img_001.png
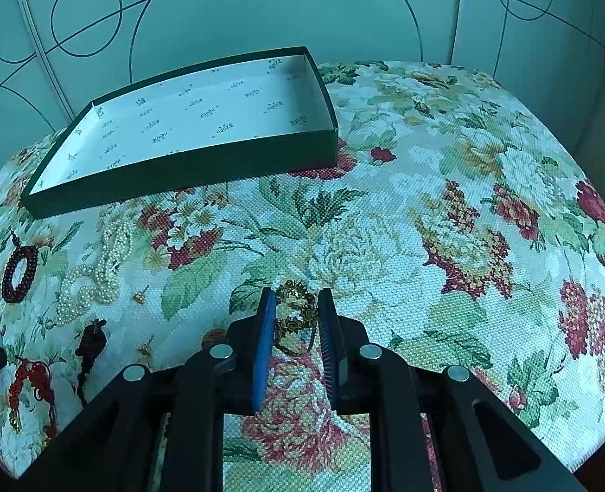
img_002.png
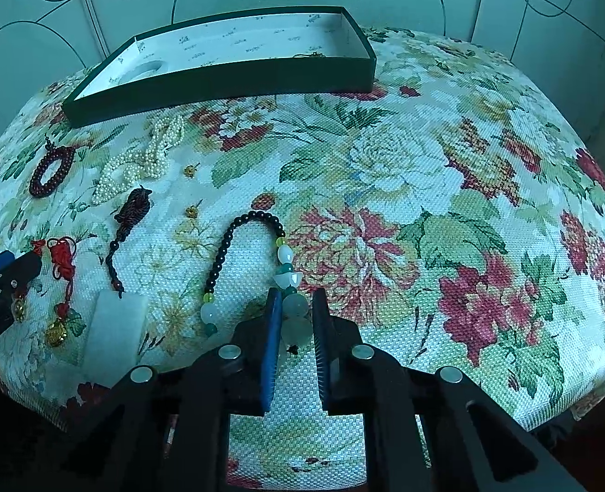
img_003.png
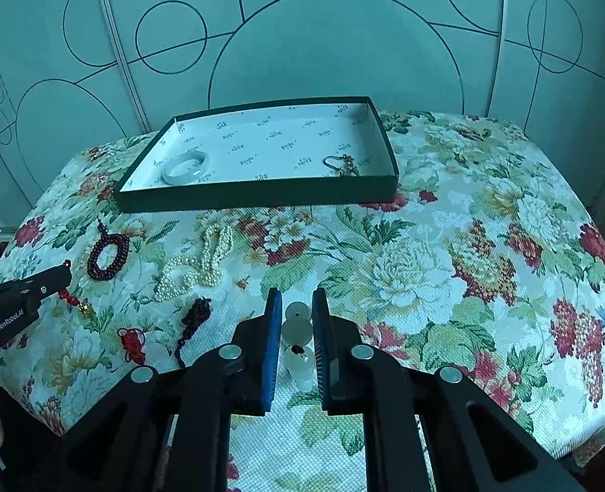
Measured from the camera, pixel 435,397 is 6.4cm away.
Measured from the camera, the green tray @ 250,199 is 29.2cm away.
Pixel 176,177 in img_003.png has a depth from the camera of 33.9cm.
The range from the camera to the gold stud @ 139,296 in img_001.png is 16.1cm.
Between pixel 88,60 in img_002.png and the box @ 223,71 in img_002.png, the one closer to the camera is the box @ 223,71 in img_002.png.
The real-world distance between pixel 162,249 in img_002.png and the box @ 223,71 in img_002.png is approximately 15.9cm.
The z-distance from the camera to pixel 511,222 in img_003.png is 25.4cm.
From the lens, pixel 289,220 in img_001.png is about 19.2cm away.
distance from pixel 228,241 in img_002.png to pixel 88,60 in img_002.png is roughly 59.9cm
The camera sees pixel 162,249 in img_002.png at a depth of 15.3cm.
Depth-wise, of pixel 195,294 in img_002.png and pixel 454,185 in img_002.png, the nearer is pixel 195,294 in img_002.png.
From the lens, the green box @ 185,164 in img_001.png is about 19.6cm away.
